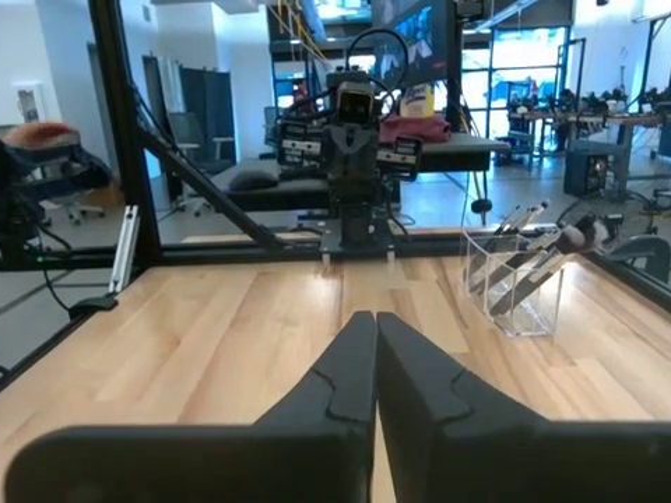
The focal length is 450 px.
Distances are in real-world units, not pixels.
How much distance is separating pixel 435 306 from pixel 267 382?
0.804 ft

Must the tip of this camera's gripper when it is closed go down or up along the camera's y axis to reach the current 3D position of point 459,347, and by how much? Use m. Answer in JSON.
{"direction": "down", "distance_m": 0.083}

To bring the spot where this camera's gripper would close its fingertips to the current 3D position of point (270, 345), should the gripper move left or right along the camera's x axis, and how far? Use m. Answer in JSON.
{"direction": "left", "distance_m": 0.082}

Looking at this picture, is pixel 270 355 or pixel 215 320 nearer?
pixel 270 355

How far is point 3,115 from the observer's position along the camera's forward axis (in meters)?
4.214

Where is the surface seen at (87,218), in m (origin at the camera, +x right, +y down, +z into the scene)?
(-2.370, -0.312, 4.305)

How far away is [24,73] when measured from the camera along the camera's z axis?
13.867ft

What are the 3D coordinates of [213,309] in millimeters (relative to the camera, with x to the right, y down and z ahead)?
(-162, 77, 599)

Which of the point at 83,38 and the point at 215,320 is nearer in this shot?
the point at 215,320

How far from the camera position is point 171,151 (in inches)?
28.90

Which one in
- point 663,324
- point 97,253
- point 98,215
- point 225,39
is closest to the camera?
point 663,324

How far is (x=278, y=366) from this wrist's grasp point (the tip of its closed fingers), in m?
0.372

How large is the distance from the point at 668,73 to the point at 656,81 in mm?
283

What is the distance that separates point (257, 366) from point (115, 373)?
0.146 meters

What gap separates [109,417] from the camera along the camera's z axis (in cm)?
39.4

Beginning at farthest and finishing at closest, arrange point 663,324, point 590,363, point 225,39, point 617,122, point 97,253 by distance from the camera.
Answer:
1. point 225,39
2. point 617,122
3. point 97,253
4. point 663,324
5. point 590,363

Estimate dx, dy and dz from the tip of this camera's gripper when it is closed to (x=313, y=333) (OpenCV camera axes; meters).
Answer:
(-0.035, 0.076, 0.418)

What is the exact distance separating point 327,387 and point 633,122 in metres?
4.709

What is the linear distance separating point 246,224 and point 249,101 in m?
4.562

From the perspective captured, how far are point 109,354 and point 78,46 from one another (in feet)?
17.262

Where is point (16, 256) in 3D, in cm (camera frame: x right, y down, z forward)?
(-55.2, 0.9, 77.5)

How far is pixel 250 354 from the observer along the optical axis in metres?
0.488

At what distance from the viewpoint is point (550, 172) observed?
15.622ft

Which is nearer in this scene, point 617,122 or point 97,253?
point 97,253

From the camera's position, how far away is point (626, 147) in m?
3.997

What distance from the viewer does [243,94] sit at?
16.219ft

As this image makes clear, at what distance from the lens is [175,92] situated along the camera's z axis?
4.465 m
